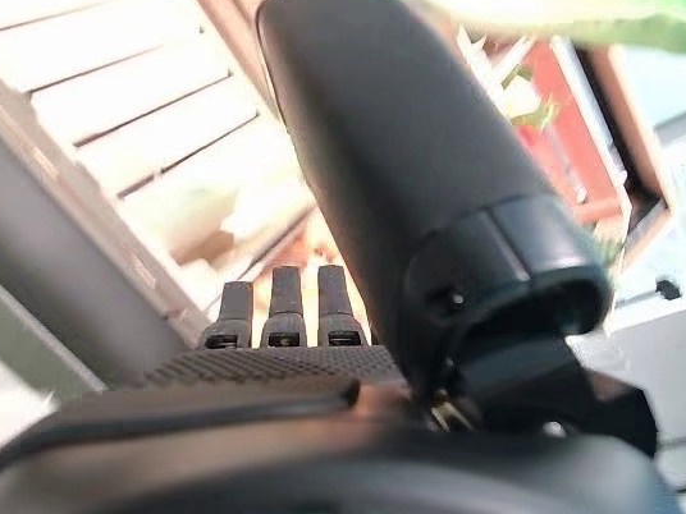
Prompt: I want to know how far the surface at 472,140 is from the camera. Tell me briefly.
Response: The estimated depth of the surface at 472,140 from the camera is 0.061 m.

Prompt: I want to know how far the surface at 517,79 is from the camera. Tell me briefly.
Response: The estimated depth of the surface at 517,79 from the camera is 0.620 m.

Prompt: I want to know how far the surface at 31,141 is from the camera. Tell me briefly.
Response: The estimated depth of the surface at 31,141 from the camera is 0.348 m.

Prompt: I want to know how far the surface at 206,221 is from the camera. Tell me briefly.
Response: The estimated depth of the surface at 206,221 from the camera is 0.485 m.

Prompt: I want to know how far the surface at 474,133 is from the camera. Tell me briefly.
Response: The estimated depth of the surface at 474,133 from the camera is 0.061 m.

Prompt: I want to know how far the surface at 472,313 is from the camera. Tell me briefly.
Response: The estimated depth of the surface at 472,313 from the camera is 0.053 m.

